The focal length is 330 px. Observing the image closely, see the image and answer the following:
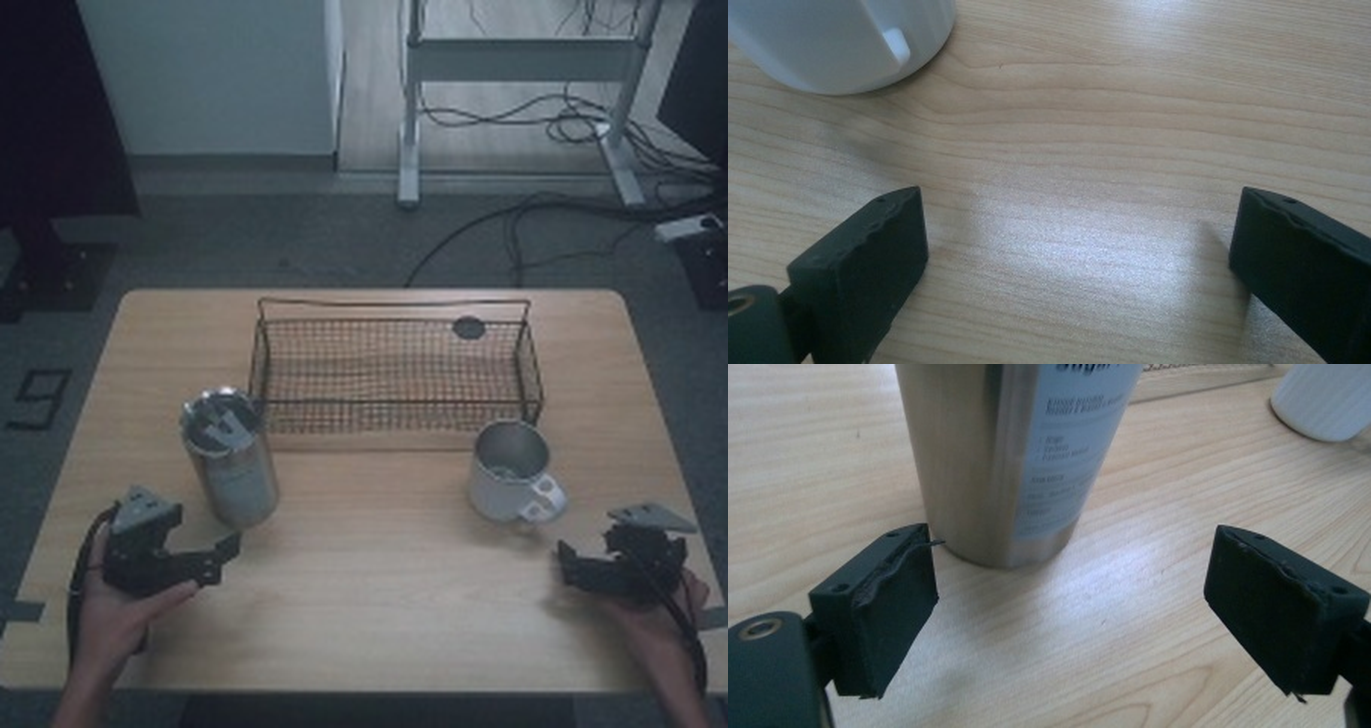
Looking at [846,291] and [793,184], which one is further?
[793,184]

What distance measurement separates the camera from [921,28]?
11.8 centimetres

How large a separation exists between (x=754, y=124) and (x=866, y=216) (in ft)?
0.297

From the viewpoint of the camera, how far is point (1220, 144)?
11.8cm

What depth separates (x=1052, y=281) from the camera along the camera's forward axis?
9.7 centimetres

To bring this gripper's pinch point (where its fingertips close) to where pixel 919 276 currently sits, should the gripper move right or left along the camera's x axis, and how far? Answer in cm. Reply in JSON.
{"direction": "left", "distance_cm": 4.5}

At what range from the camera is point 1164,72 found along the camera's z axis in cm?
13.4

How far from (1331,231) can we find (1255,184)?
0.049 metres

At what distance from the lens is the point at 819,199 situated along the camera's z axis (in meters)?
0.108

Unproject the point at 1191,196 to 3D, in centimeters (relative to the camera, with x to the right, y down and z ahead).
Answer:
(4.8, 0.5, 10.9)

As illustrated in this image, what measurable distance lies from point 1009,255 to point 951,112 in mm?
59

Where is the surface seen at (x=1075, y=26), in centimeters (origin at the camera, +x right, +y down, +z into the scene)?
(1.2, -6.9, 14.5)

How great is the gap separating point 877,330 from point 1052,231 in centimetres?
5.4

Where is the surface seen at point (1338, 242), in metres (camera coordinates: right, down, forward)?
(0.055, 0.011, 0.062)

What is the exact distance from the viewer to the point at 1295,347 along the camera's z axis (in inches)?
3.53

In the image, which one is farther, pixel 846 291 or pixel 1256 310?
pixel 1256 310

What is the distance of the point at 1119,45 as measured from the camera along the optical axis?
14.0cm

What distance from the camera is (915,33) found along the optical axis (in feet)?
0.383

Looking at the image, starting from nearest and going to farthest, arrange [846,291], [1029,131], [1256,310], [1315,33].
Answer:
[846,291]
[1256,310]
[1029,131]
[1315,33]

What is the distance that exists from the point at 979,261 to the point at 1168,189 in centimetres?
6.6

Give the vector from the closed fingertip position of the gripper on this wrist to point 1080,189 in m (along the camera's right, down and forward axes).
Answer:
(0.002, -0.006, -0.002)

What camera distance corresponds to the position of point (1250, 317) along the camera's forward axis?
9.3cm

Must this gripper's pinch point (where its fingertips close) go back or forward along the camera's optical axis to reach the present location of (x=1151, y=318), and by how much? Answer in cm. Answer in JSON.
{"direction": "back", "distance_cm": 2.0}

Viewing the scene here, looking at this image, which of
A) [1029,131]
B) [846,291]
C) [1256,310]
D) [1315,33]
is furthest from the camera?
[1315,33]

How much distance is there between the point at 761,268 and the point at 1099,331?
0.102 m

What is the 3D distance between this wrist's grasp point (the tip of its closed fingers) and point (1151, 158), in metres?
0.032

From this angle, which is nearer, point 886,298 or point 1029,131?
point 886,298
